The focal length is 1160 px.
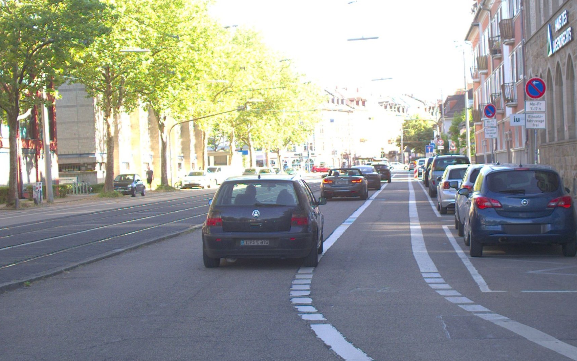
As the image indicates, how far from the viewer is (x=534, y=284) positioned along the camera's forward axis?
14.4 meters

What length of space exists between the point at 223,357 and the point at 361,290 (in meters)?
4.83

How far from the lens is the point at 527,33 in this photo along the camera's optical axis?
56.1 metres

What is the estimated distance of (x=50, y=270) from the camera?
16.1 m

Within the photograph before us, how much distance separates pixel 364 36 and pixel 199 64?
1419cm

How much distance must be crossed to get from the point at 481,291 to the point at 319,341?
4087 millimetres

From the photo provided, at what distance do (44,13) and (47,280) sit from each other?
3523 centimetres

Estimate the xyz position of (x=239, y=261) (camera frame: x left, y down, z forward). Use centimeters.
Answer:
(70, 115, 1648)

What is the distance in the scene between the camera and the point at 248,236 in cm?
1605

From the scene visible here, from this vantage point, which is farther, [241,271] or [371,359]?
[241,271]

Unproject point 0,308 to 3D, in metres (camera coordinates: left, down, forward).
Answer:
(3.10, 1.36, 12.46)

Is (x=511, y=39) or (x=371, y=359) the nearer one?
(x=371, y=359)

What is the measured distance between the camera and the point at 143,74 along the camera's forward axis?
76479 millimetres

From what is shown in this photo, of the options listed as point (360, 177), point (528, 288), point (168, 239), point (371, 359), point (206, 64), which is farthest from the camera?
point (206, 64)

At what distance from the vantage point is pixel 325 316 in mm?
11587

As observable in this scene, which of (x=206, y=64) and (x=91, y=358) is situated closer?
(x=91, y=358)

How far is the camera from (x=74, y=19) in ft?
167

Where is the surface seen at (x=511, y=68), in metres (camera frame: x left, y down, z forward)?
(-12.71, -6.32, 66.23)

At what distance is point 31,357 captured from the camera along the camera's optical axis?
9.18 metres

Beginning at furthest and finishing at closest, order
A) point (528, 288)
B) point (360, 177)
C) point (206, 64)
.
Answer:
1. point (206, 64)
2. point (360, 177)
3. point (528, 288)

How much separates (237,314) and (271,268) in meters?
5.12

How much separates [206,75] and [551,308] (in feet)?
209

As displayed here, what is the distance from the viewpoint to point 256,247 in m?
16.2
